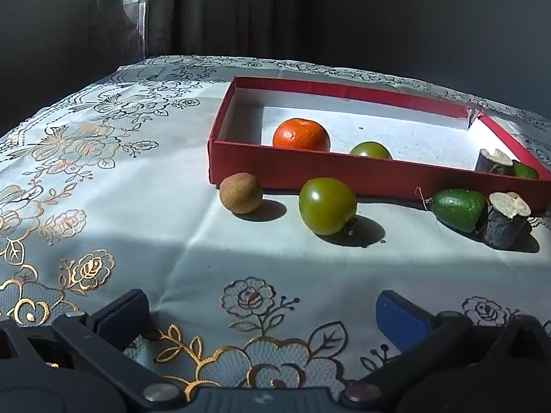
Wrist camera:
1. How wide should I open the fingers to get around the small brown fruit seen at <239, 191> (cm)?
2.6 centimeters
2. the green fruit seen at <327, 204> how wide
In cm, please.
3.3 centimeters
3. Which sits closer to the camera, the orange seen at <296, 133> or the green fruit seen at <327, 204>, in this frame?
The green fruit
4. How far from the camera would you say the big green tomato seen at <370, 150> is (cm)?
23.7 centimeters
